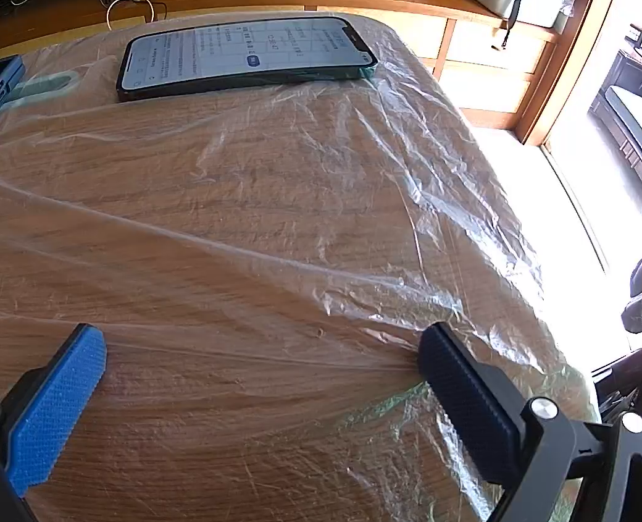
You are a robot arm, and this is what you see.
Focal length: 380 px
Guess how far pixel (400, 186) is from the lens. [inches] Approximately 5.7in.
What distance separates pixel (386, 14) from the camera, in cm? Its depth is about 93.9cm.
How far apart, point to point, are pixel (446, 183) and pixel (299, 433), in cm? I get 11.0cm.
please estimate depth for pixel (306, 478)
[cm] Estimated at 9.1cm.
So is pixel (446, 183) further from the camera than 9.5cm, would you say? Yes.
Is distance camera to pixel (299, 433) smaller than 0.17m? Yes.
